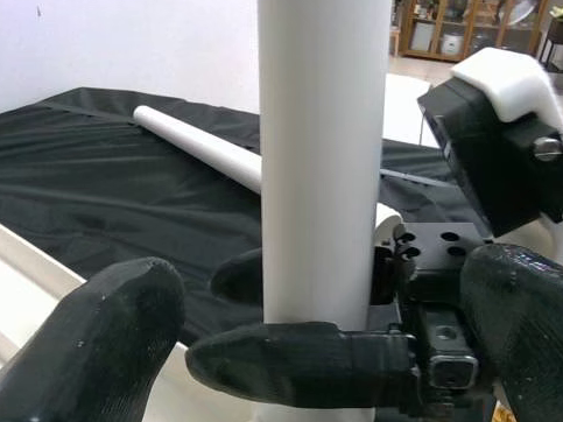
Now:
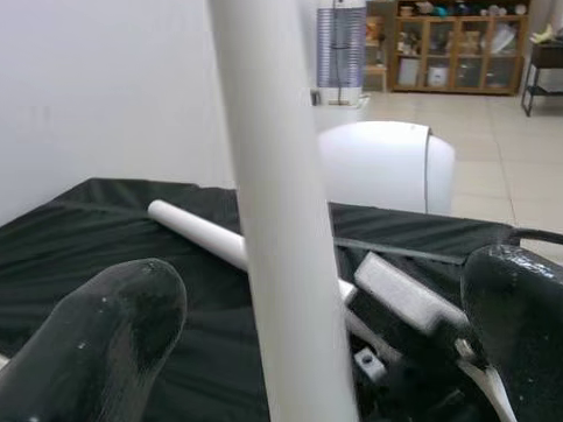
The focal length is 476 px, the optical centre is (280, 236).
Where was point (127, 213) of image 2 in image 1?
[113, 119]
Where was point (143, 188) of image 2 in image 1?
[132, 98]
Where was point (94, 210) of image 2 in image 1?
[81, 114]
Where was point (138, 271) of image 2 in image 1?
on the gripper
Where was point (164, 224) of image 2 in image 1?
[148, 128]
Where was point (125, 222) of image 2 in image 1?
[109, 124]
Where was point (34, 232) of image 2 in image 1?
[19, 126]
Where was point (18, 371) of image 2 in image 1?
on the gripper
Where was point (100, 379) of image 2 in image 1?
on the gripper
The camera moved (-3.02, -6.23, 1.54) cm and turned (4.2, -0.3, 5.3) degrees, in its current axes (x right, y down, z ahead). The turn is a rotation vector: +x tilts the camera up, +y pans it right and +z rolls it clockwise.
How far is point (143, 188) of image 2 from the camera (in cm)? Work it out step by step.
Match in image 1: (132, 98)
Lens distortion: small
Corrected for the turn = (132, 98) rotated by (-4.2, 0.3, -5.3) degrees = (127, 149)
Shift in y = 149 - 188 = -39 px
Pixels from centre = 149 - 236 = -87 px
Depth = (focal length * move down - pixels from centre * move ahead) / shift = (476 * (-6.23) - (-87) * 1.54) / (-39) = (-2965.48 - (-133.98)) / (-39) = -2831.5 / (-39) = 72.6 cm
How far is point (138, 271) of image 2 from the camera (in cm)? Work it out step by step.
Match in image 1: it moves with the camera, so can't triangulate
Depth ≈ 8.7 cm
